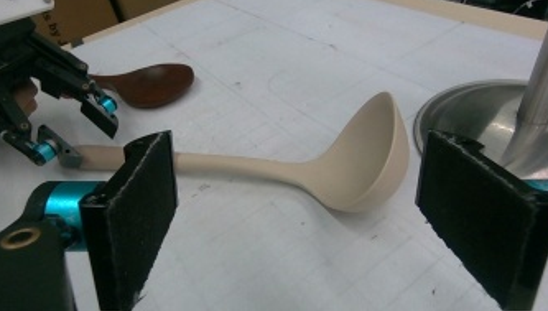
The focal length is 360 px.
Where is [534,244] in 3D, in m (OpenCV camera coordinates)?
(0.047, 0.016, 0.067)

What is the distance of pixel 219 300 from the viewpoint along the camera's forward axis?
206 mm

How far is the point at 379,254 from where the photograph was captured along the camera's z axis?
212 millimetres

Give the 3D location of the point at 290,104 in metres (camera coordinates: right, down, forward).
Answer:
(0.015, -0.048, 0.336)

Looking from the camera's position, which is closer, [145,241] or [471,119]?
[145,241]

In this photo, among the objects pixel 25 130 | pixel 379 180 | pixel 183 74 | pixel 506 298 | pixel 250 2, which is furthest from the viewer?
pixel 250 2

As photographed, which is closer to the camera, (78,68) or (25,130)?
(25,130)

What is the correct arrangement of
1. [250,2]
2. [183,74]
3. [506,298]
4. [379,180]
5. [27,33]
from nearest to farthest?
[506,298]
[379,180]
[27,33]
[183,74]
[250,2]

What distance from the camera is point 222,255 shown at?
227 millimetres

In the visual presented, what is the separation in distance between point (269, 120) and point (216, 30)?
0.24m

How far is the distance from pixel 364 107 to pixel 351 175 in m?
0.05

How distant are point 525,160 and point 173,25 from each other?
483mm

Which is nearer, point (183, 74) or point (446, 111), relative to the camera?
point (446, 111)

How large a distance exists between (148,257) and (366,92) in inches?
11.25

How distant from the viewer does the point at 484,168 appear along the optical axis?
0.08 meters

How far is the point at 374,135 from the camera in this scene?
0.23 metres

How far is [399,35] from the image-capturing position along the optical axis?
1.313 ft

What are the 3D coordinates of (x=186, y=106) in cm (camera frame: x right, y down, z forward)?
(-9.0, -5.1, 36.3)

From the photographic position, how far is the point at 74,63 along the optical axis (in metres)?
0.31

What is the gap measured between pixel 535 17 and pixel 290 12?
1.40 meters

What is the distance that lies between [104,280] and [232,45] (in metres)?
0.42

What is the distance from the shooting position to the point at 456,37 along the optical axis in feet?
1.24

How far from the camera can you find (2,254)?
0.186 ft
